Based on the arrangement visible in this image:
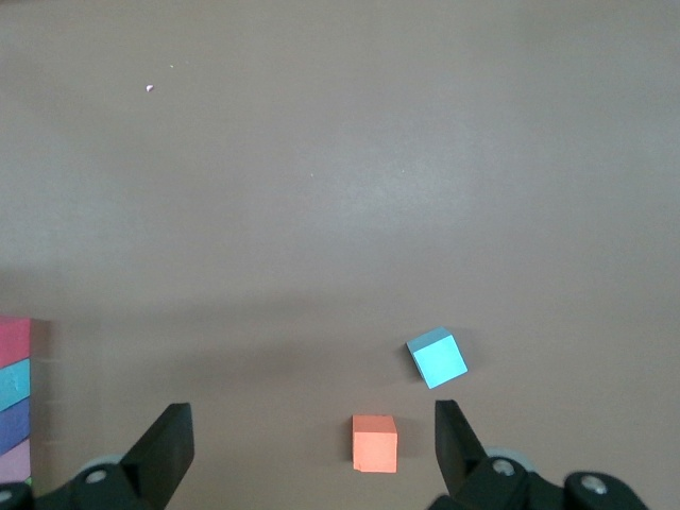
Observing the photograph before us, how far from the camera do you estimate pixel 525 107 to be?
0.62 m

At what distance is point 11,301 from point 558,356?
84.8 cm

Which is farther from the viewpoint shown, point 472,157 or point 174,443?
point 472,157

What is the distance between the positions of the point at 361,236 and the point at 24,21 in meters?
0.58

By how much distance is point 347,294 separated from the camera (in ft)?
2.07

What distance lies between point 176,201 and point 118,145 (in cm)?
12.0

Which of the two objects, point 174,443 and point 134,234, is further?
point 134,234

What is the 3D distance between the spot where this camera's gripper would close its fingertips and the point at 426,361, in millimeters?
447

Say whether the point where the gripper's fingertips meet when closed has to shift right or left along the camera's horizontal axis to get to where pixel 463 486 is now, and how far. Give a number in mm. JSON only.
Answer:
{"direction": "right", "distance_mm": 41}

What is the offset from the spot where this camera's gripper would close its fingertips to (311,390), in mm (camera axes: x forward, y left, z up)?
(473, 37, -148)

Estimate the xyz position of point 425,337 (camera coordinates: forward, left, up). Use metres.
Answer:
(0.621, -0.125, -0.122)

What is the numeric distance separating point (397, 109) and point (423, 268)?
0.793 ft

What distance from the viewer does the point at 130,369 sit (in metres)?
0.63

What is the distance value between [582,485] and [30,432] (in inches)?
31.12

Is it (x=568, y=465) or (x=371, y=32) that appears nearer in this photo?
(x=371, y=32)

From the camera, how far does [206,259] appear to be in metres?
0.62

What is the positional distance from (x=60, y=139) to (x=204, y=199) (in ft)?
0.76

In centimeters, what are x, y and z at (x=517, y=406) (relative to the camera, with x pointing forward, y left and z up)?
(64.6, -27.7, -23.7)

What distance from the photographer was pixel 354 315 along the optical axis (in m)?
0.63

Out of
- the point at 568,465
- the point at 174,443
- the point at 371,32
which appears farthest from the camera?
the point at 568,465

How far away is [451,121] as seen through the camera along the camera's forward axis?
61.8 cm

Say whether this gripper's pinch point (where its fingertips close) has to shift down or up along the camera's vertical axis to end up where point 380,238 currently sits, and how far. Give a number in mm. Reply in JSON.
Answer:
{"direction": "up", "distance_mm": 87}

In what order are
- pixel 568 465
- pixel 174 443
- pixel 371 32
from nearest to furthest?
pixel 174 443 → pixel 371 32 → pixel 568 465

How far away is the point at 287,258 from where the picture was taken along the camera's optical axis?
24.57 inches

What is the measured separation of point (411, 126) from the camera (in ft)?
2.02

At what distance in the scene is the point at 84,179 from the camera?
610 mm

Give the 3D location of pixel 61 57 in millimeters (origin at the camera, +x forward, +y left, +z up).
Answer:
(599, 414, 293)
